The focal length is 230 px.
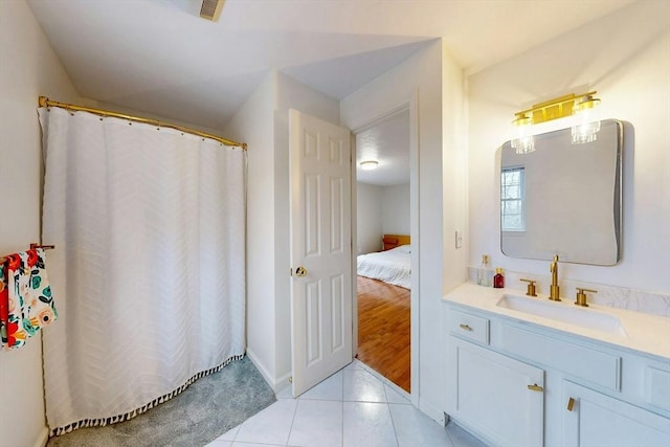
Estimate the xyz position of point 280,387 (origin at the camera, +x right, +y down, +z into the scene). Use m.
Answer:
(-0.41, 1.23, 1.72)

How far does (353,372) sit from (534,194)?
1.87 m

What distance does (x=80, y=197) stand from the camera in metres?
1.40

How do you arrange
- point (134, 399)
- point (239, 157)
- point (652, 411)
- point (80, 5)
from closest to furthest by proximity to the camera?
point (652, 411) < point (80, 5) < point (134, 399) < point (239, 157)

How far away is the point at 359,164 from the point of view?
4.15 metres

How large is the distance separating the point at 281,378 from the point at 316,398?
0.30 metres

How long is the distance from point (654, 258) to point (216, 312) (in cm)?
273

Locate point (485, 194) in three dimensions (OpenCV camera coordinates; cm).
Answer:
(106, -21, 162)

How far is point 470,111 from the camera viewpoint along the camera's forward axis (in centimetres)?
166

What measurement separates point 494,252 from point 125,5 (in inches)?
100

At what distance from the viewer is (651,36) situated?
1112mm

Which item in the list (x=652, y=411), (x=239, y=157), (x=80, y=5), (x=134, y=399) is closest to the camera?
(x=652, y=411)

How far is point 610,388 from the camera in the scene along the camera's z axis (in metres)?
0.91

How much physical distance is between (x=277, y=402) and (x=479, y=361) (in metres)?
1.34

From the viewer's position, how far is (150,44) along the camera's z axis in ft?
4.62

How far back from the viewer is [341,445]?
1301 millimetres

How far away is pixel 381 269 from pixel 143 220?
148 inches

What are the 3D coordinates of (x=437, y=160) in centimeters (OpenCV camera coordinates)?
(63, -39, 143)

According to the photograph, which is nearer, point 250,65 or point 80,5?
point 80,5

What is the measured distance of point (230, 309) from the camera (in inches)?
81.2

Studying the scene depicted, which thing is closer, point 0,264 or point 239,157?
point 0,264

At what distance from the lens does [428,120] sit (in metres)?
1.47

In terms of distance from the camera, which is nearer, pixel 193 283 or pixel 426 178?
pixel 426 178
